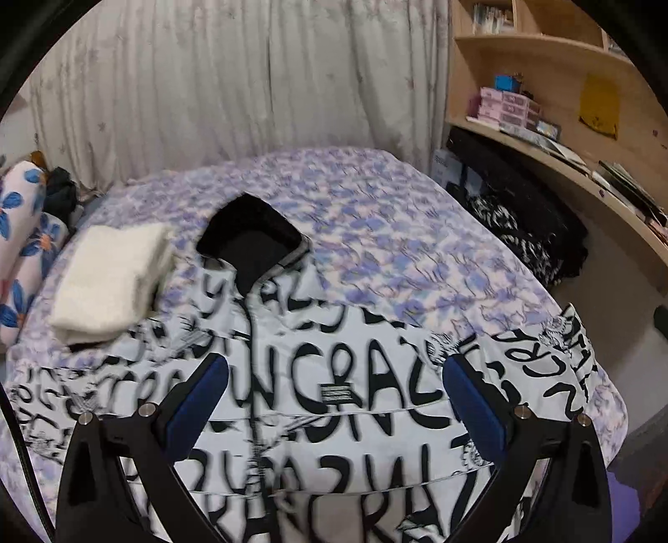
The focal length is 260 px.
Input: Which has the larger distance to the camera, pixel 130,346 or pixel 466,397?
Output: pixel 130,346
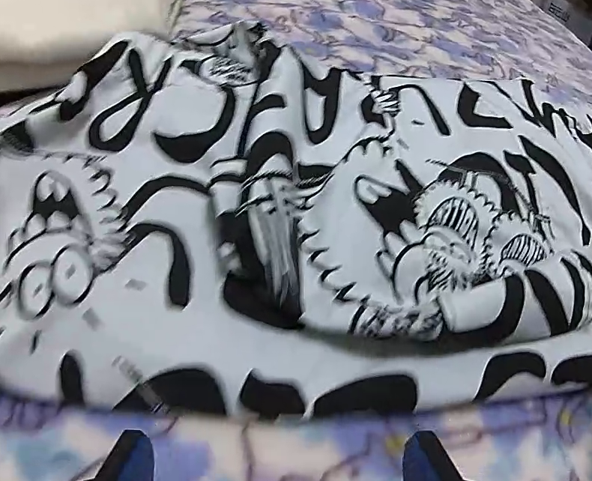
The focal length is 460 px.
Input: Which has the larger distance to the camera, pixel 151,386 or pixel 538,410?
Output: pixel 538,410
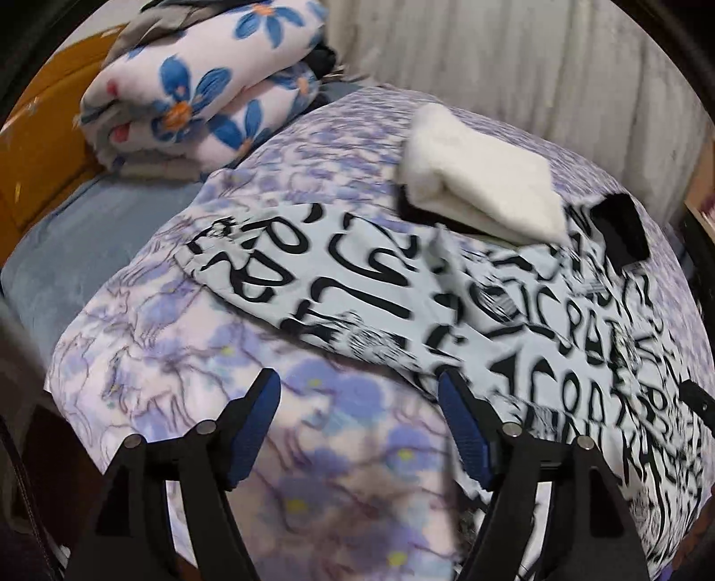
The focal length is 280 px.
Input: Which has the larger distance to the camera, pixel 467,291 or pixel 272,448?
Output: pixel 467,291
